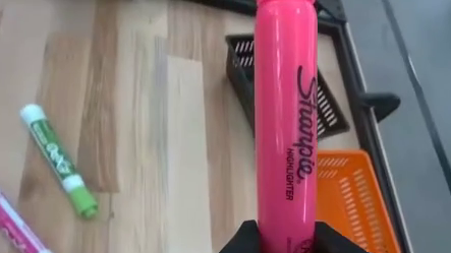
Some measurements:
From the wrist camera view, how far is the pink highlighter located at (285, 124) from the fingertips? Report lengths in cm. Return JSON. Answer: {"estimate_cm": 4}
